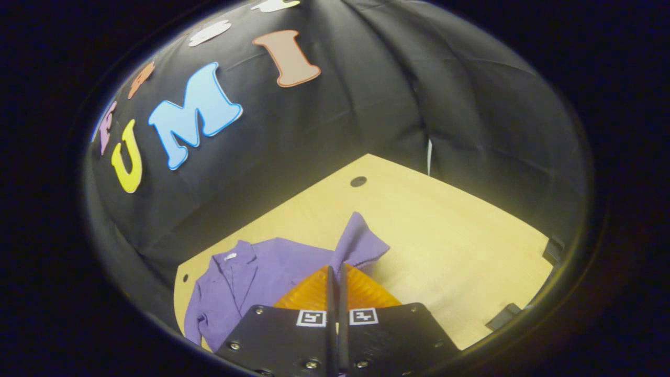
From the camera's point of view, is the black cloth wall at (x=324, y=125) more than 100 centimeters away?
no
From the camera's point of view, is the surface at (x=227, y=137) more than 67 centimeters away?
no
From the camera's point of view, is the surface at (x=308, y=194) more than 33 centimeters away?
yes
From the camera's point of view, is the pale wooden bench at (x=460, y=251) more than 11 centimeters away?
yes
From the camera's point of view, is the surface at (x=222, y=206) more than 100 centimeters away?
no
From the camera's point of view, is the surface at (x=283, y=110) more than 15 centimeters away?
yes
